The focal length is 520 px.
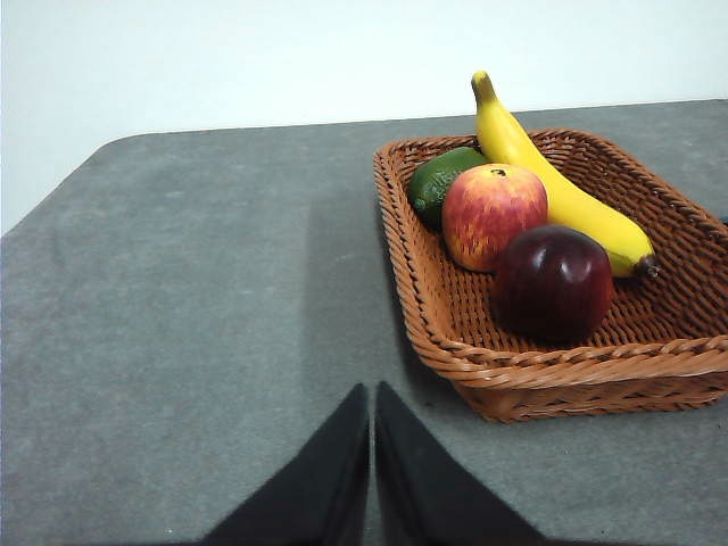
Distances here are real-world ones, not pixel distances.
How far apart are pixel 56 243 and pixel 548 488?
16.53 inches

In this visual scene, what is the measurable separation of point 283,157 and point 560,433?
0.450m

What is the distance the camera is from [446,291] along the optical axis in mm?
343

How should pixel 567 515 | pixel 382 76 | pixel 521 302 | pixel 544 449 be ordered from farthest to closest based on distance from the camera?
pixel 382 76 > pixel 521 302 > pixel 544 449 > pixel 567 515

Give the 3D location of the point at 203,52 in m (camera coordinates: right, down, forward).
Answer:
(-0.210, -0.274, 0.643)

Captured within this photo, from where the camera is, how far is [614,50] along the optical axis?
0.694m

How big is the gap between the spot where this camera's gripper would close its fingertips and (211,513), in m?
0.145

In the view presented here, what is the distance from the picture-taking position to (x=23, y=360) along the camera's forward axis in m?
0.313

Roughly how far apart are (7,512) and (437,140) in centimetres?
38.1

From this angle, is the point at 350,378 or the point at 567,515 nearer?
the point at 567,515

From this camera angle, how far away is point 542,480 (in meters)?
0.234

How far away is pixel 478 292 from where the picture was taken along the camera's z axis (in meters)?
0.342

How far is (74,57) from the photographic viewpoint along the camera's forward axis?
0.630m

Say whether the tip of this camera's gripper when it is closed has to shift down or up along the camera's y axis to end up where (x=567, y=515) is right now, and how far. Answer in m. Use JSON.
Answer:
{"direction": "down", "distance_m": 0.073}

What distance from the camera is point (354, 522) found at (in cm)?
9.8

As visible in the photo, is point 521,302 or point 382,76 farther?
point 382,76

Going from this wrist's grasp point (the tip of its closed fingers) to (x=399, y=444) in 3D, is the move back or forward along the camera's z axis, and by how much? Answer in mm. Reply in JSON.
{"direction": "back", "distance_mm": 32}

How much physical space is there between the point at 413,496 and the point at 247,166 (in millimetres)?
545

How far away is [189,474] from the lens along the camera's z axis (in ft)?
0.794

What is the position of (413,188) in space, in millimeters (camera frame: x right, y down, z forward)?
(32, -66, 399)

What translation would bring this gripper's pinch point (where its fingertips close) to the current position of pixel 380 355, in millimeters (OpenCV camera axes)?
(4, 19, 185)

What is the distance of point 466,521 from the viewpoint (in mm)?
70

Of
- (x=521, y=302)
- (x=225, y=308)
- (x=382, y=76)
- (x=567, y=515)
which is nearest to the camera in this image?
(x=567, y=515)

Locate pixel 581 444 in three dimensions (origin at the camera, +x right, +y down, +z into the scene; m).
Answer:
(0.101, 0.082, 0.250)

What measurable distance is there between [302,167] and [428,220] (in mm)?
228

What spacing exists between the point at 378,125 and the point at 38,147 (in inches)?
17.70

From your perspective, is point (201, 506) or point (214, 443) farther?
point (214, 443)
